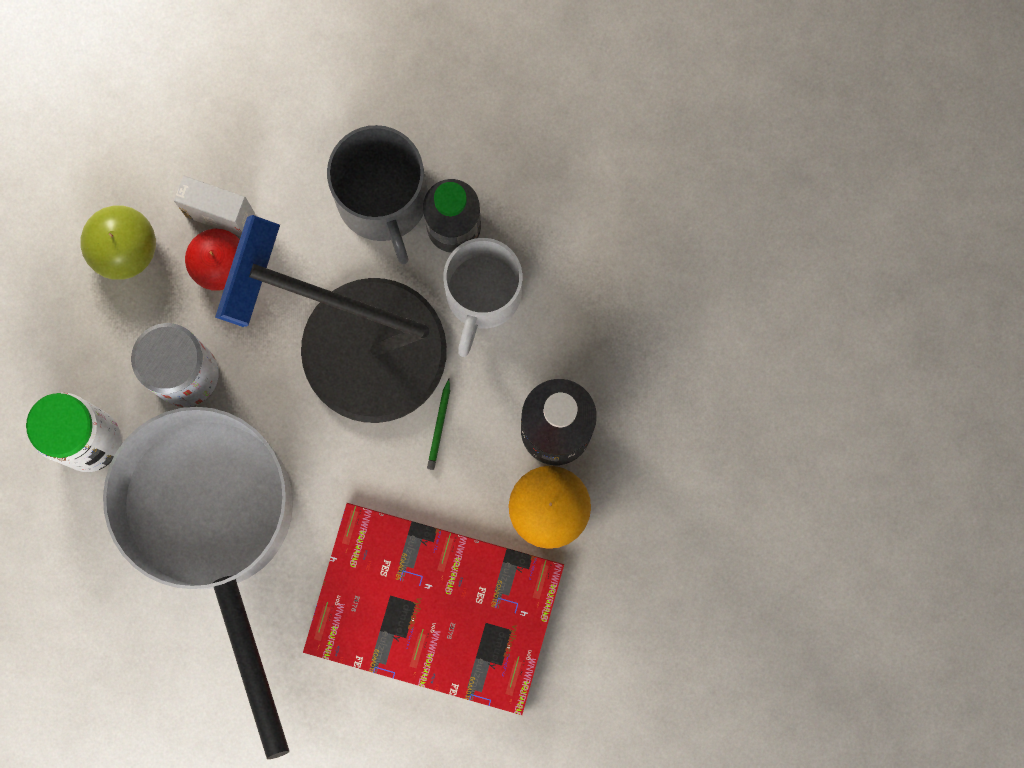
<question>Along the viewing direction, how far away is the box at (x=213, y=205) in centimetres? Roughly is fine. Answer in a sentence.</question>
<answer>From the lens, the box at (x=213, y=205) is about 205 cm away.</answer>
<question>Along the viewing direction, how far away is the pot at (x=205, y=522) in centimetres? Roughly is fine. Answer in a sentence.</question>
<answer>From the lens, the pot at (x=205, y=522) is about 209 cm away.</answer>
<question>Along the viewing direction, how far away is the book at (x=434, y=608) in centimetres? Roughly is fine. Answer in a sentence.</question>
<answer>From the lens, the book at (x=434, y=608) is about 206 cm away.</answer>
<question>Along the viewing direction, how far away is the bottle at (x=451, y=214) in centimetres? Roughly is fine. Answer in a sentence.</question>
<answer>From the lens, the bottle at (x=451, y=214) is about 200 cm away.</answer>
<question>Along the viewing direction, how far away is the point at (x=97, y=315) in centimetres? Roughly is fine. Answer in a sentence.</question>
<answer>From the lens, the point at (x=97, y=315) is about 212 cm away.</answer>
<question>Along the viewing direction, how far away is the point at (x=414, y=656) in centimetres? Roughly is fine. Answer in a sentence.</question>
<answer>From the lens, the point at (x=414, y=656) is about 206 cm away.</answer>
